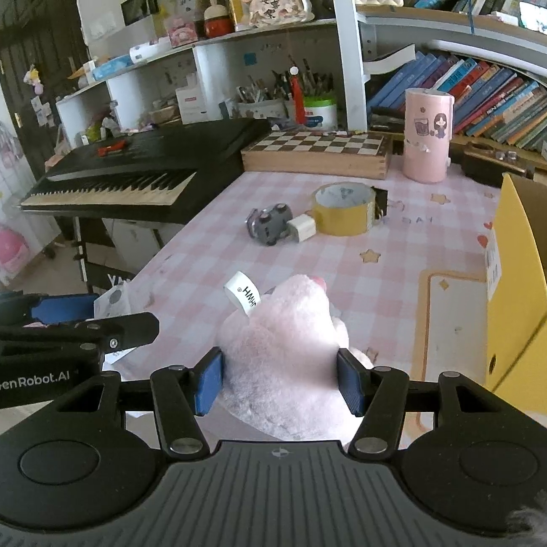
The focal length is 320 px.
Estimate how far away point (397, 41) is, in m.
0.614
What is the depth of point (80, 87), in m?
0.918
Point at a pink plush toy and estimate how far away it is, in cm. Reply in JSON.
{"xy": [285, 341], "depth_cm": 12.4}
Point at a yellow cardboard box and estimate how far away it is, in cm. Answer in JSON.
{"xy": [542, 304], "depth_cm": 14.5}
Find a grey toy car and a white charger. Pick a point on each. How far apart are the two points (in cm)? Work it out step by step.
Grey toy car: pixel (269, 220), depth ≈ 39.8 cm
White charger: pixel (301, 227), depth ≈ 40.1 cm
Offset across the image ≈ 4.2 cm
Depth offset = 40.1 - 39.8 = 0.3 cm
Distance = √(offset across the image² + depth offset²) = √(4.2² + 0.3²) = 4.2 cm
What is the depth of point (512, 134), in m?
0.516
